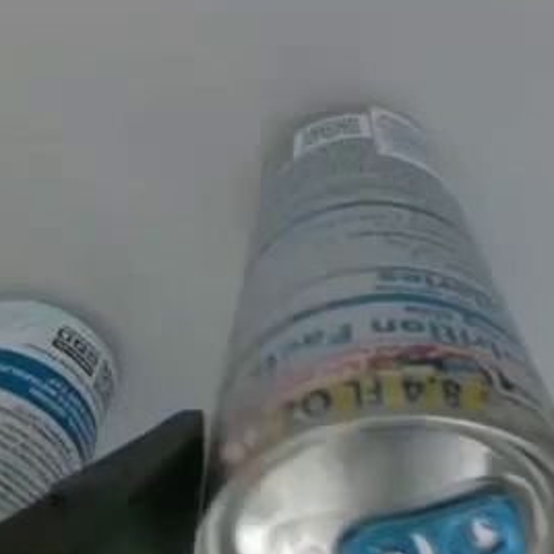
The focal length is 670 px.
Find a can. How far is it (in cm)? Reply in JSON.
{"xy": [402, 552], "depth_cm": 8.6}
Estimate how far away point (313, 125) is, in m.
0.180
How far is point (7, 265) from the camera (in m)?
0.213
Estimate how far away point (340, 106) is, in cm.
18.2
